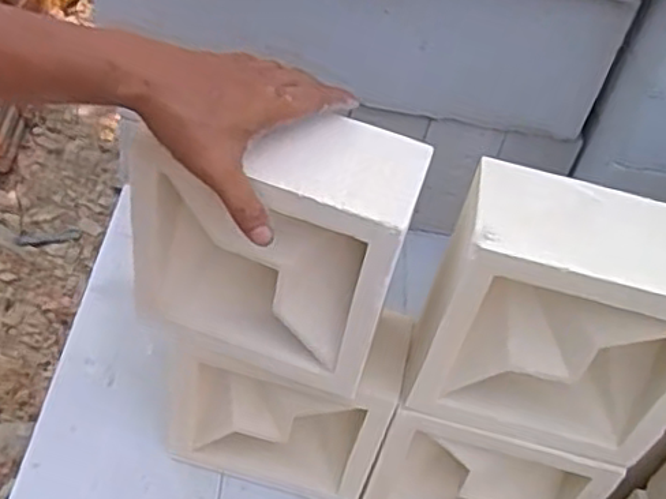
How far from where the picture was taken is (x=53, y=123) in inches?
73.52

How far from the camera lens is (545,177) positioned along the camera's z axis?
1.844 ft

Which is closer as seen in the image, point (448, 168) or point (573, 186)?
point (573, 186)

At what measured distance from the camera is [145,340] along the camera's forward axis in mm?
851

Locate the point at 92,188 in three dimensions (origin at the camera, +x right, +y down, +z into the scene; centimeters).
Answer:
(-56.1, -14.2, 178.3)

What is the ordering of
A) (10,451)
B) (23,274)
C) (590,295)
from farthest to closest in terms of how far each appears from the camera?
(23,274), (10,451), (590,295)

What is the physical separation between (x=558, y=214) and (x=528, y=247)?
1.83 inches

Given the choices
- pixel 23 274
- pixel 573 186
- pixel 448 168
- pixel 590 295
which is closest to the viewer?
pixel 590 295

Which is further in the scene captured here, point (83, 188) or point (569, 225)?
point (83, 188)

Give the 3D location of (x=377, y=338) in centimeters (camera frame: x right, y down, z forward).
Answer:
(3.9, 7.9, 67.4)

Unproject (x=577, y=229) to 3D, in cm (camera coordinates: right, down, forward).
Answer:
(16.8, -1.4, 52.3)

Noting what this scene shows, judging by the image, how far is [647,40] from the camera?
77.2 centimetres

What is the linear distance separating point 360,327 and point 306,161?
0.13 metres

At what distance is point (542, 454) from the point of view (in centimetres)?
63.5

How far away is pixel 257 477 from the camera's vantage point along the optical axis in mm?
763

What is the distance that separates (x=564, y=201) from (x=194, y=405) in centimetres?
44.0

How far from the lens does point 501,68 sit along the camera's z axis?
87.3cm

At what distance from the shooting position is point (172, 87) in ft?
1.48

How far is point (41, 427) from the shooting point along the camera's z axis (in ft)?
2.53

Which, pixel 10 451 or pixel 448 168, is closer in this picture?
pixel 448 168

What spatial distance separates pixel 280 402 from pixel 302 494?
0.14m

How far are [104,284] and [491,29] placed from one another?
0.53 meters

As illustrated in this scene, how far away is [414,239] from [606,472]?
1.604 ft
